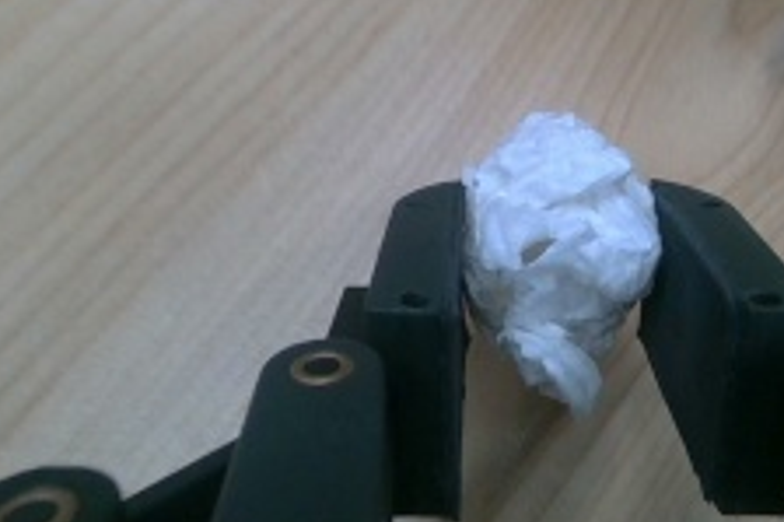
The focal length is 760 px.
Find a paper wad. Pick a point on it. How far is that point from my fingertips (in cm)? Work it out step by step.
Where the fingertips would meet: pixel (541, 254), depth ~ 11.4 cm
Paper wad: pixel (558, 250), depth ~ 8.9 cm
Forward = object depth - fingertip depth = 8.9 - 11.4 = -2.5 cm
Right of the fingertips ~ 0.0 cm
Down from the fingertips ~ -0.2 cm
Total distance = sqrt(forward**2 + right**2 + down**2) = sqrt((-2.5)**2 + 0.0**2 + (-0.2)**2) = 2.5 cm
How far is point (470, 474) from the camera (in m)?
0.117
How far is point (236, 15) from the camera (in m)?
0.148
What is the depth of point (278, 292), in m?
0.126
